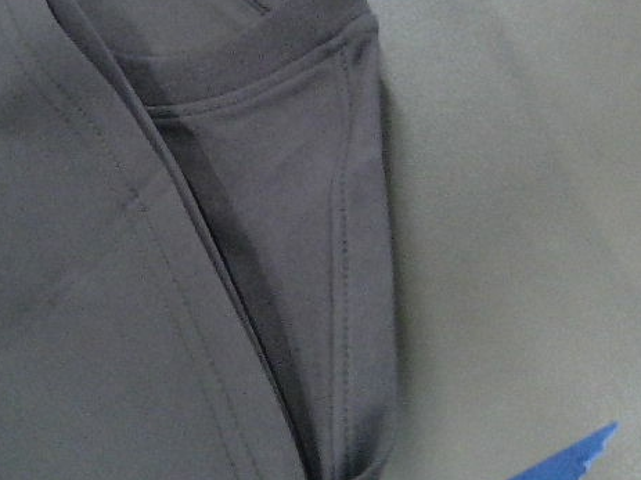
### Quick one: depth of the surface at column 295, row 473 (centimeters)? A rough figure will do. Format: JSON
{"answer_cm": 20}

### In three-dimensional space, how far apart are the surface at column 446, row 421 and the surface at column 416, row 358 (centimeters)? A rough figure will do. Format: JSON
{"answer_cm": 2}

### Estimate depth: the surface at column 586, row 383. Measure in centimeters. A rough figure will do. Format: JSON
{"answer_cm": 20}

